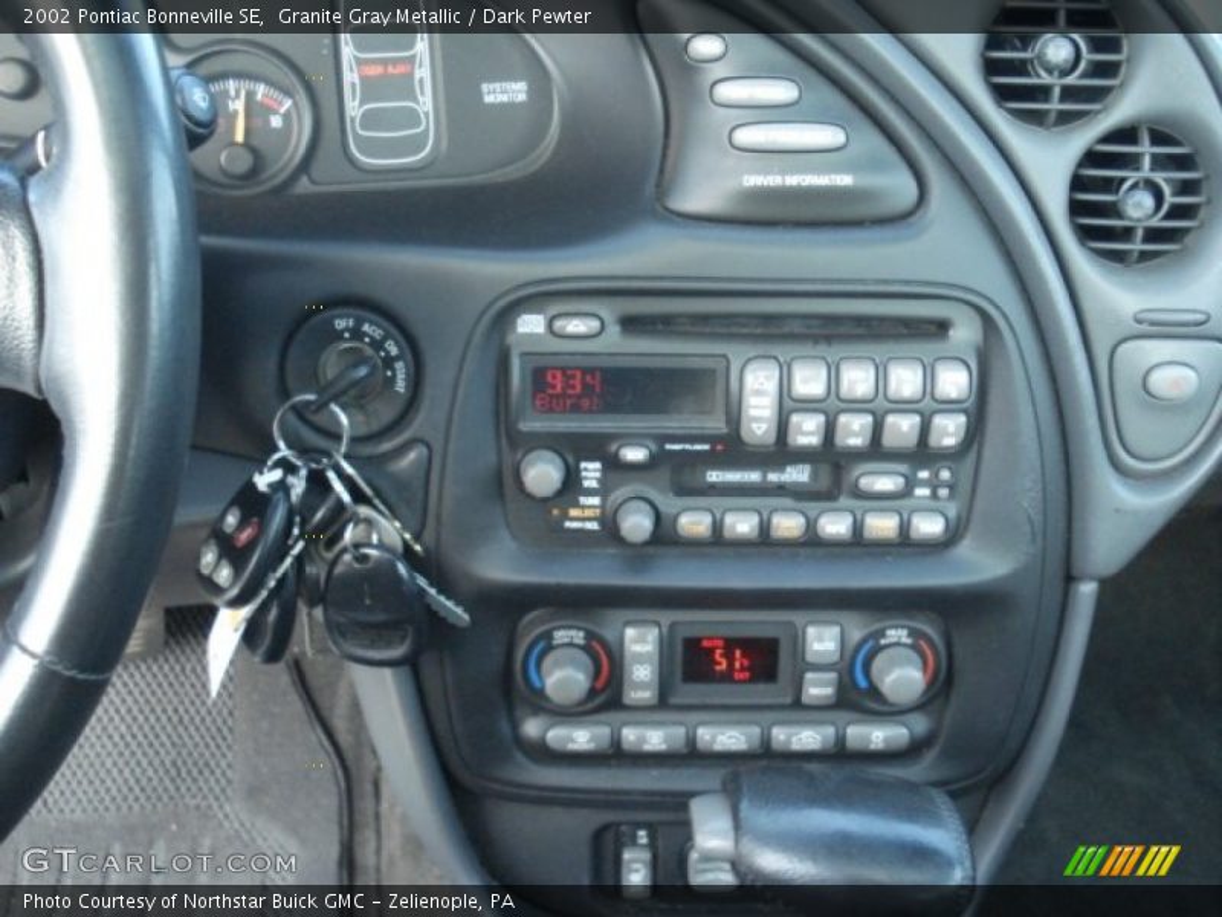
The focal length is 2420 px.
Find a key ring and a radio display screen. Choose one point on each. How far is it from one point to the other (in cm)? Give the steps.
Key ring: pixel (306, 456), depth: about 92.8 cm
Radio display screen: pixel (623, 390), depth: about 94.1 cm
Gap across the image: about 12.4 cm
Depth gap = 94.1 - 92.8 = 1.3 cm
Distance = sqrt(gap across the image^2 + depth gap^2) = sqrt(12.4^2 + 1.3^2) = 12.5 cm
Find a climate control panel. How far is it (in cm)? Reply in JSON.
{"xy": [727, 683], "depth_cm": 98.7}
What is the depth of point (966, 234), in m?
0.932
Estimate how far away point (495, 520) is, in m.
0.959
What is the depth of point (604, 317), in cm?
93.7
